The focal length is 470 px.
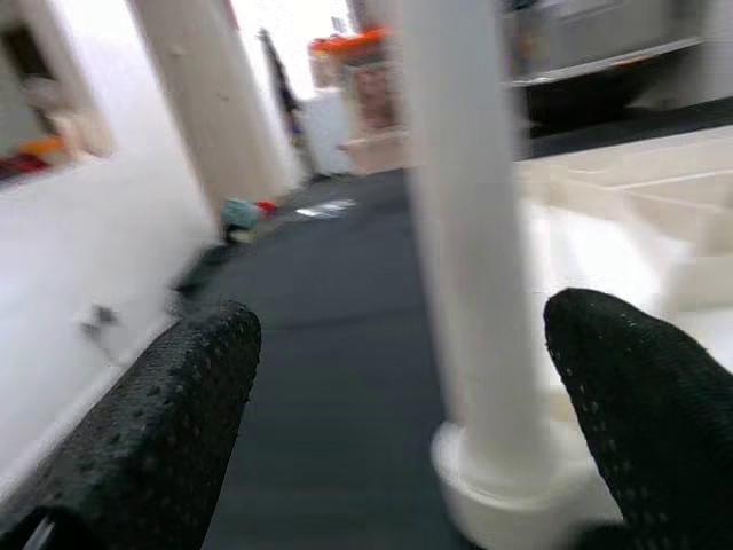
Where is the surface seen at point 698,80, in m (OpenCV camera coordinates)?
(0.568, -0.337, 0.812)

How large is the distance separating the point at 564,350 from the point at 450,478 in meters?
0.11

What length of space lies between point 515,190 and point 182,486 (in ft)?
0.38

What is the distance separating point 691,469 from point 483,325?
91 millimetres

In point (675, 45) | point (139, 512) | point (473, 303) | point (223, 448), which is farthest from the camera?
point (675, 45)

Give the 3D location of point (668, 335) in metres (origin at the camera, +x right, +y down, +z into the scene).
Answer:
(0.047, 0.010, 0.073)

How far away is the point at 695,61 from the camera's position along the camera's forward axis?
80.5 cm

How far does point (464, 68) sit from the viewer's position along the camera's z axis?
12.5 centimetres

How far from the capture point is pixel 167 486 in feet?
0.20

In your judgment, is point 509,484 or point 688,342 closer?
point 688,342

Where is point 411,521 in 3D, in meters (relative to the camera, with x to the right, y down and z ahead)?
(0.016, 0.097, 0.183)

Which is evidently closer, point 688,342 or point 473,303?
point 688,342

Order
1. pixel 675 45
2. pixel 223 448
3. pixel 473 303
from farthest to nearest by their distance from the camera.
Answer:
pixel 675 45, pixel 473 303, pixel 223 448

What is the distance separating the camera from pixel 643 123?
70.0 centimetres

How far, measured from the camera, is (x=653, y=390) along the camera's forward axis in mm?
67

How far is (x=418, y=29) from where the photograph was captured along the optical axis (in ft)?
0.41

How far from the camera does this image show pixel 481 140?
0.430ft

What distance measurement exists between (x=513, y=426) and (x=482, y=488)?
2.9 cm

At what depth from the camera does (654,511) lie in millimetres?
68

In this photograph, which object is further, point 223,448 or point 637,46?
point 637,46

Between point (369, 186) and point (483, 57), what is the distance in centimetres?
60.2

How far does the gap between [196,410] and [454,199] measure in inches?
3.77

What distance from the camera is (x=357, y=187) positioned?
0.73 meters
